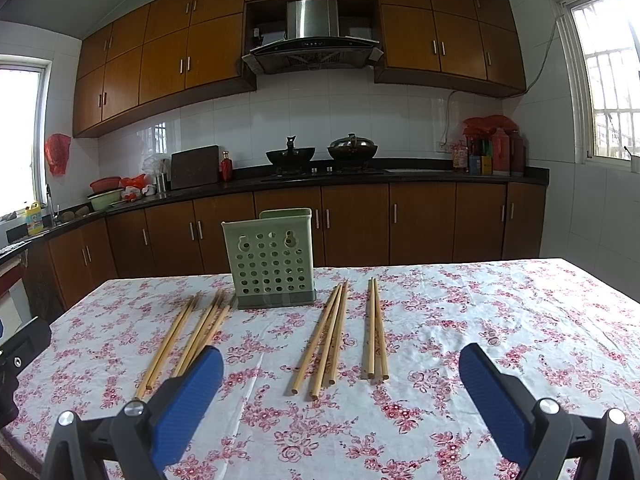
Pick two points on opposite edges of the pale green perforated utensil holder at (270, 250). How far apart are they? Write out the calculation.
Real size ≈ 12.5 cm
Opposite edges: (229, 261), (312, 256)
Size in pixels = √((312 − 229)² + (261 − 256)²) = 83 px
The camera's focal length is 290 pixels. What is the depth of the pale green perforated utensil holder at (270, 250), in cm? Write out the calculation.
Depth = focal length × real size / size in pixels = 290 × 12.5 / 83 = 43.7 cm
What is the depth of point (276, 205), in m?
1.500
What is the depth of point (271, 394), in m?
0.261
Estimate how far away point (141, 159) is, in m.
1.817
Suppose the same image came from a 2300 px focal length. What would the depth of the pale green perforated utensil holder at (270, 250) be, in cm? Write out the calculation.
Depth = focal length × real size / size in pixels = 2300 × 12.5 / 83 = 346.4 cm
